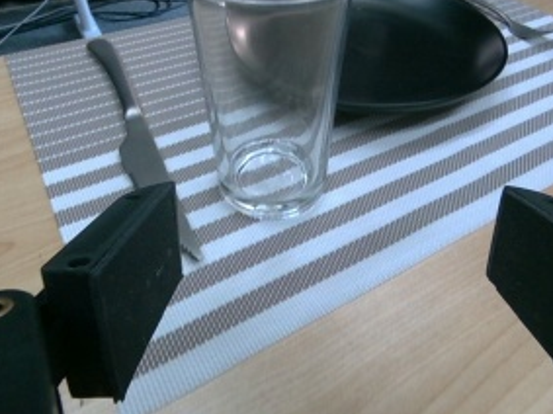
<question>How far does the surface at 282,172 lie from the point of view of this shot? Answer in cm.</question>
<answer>Depth: 19.3 centimeters.</answer>
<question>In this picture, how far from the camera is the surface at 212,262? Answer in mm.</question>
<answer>Close to 200 millimeters.</answer>
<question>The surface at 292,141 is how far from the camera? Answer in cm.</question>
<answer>Roughly 17.9 centimeters.</answer>
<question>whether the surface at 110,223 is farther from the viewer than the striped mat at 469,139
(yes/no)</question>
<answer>No</answer>
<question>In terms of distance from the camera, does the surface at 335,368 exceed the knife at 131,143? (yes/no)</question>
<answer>No</answer>
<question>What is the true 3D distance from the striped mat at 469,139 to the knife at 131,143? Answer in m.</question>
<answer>They're about 0.207 meters apart.</answer>
